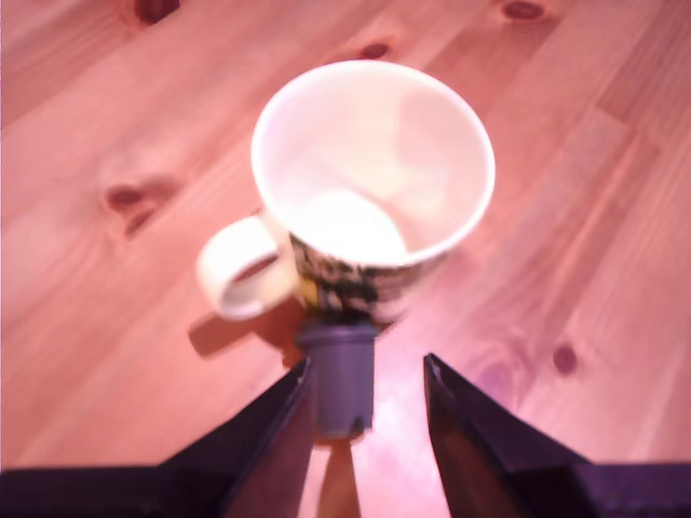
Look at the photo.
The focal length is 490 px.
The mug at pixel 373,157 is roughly 0.069 meters across.
